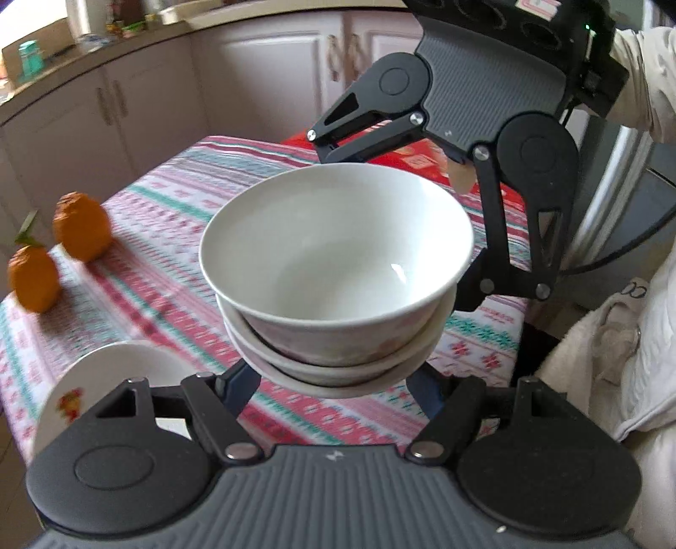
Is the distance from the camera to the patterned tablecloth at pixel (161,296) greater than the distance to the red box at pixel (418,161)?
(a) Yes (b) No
b
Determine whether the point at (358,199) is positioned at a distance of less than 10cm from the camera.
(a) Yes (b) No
b
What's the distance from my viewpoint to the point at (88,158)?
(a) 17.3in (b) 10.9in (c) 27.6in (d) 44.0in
c
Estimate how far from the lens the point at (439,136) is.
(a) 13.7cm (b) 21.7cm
a
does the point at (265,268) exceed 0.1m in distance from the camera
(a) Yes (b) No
a
